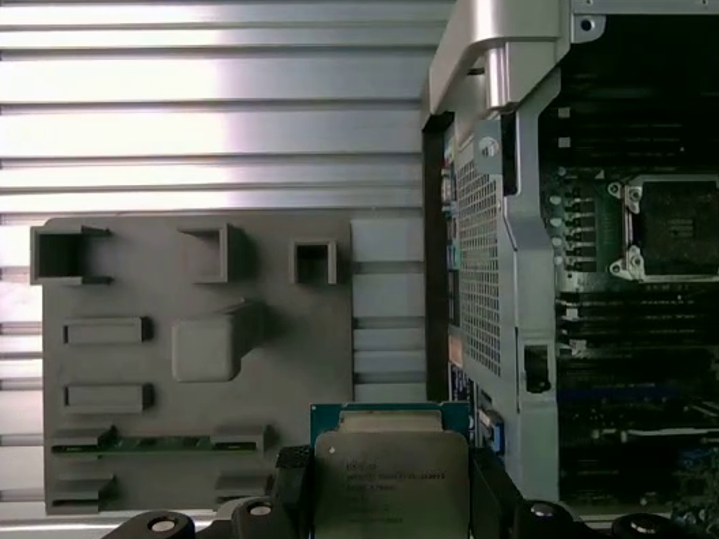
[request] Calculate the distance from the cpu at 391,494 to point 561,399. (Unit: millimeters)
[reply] 253 millimeters
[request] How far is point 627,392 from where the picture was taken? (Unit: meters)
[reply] It's about 0.366 meters away.
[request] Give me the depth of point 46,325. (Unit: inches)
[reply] Somewhere near 15.0 inches.
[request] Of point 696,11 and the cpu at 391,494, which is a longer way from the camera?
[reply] I think point 696,11.
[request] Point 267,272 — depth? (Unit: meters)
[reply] It's 0.386 meters away.
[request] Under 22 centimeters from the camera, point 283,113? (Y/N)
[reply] N
